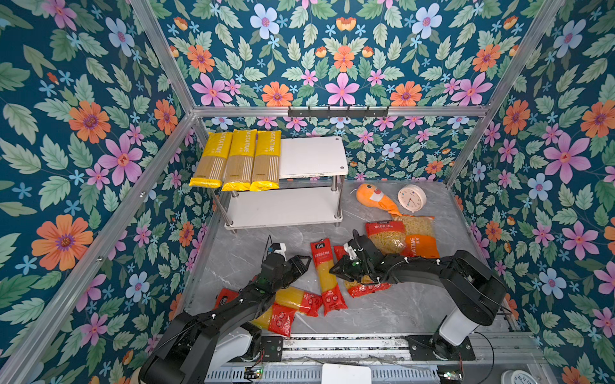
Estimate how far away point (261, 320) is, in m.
0.792
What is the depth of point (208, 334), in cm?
43.4
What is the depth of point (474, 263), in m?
0.502
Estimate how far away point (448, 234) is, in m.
1.031
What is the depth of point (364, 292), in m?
0.844
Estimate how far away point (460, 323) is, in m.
0.567
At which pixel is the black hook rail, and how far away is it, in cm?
(381, 113), 93.6 cm
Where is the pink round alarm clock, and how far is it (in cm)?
(412, 198), 106.4 cm
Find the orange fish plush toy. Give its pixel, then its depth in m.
(367, 194), 1.064 m
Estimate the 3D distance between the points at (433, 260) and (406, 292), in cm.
37.4
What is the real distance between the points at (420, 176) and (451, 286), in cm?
85.9
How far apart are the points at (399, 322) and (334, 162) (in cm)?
59.9
